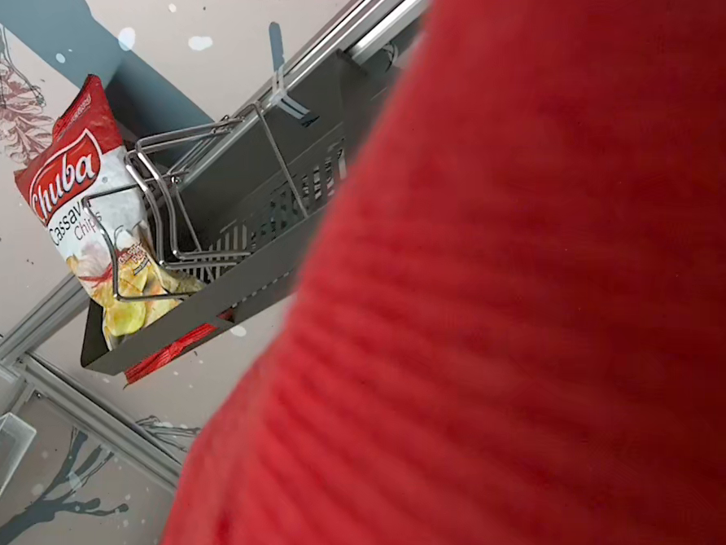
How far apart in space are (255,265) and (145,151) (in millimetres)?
226

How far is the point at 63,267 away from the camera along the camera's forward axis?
72.2 cm

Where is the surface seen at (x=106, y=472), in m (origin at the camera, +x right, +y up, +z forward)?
(-0.466, -0.341, 0.956)

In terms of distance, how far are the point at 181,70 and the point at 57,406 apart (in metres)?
0.695

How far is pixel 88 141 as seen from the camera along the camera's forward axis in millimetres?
474

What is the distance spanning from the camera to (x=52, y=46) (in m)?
0.490

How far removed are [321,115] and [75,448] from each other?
0.798 metres

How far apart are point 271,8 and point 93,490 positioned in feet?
2.782

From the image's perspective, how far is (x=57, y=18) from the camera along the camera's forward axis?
1.539 feet

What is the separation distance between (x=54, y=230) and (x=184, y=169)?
0.499 ft

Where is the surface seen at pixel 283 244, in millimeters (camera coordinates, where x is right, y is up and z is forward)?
(-57, 19, 385)

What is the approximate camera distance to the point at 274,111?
43.7cm

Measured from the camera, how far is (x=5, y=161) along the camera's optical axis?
598mm

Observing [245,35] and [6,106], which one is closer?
[245,35]

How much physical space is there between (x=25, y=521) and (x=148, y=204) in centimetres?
64.8

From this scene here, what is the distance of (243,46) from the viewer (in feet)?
1.578

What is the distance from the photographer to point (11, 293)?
30.23 inches

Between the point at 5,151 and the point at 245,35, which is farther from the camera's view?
the point at 5,151

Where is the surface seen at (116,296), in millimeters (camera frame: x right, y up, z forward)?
(-233, -22, 490)

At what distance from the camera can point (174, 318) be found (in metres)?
0.461
